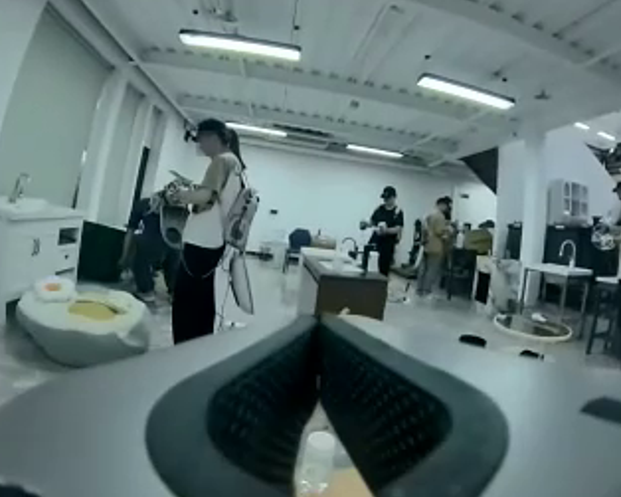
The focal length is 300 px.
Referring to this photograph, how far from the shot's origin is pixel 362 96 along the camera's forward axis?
11.481 ft

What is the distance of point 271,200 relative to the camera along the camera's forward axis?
511.9 cm

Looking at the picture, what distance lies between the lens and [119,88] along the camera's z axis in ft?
10.175

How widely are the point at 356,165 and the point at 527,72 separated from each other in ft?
10.539

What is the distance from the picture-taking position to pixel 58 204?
2816 millimetres

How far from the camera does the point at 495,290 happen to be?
377.1 centimetres

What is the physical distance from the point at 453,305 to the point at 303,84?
3.885 meters

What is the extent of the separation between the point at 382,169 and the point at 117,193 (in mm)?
4548

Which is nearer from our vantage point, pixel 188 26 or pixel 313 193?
pixel 188 26

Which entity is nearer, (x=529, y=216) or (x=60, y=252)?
(x=60, y=252)

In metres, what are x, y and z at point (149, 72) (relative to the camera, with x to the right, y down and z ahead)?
(-2.338, -2.369, 3.428)

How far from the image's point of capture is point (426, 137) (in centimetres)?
484.2

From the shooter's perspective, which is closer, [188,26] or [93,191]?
[188,26]

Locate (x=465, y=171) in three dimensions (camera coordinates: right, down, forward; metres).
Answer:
(3.173, -1.450, 5.514)

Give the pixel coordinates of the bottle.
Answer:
(315, 460)

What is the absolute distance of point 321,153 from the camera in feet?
16.629

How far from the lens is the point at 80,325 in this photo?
1.550 m

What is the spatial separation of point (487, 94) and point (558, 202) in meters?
3.214
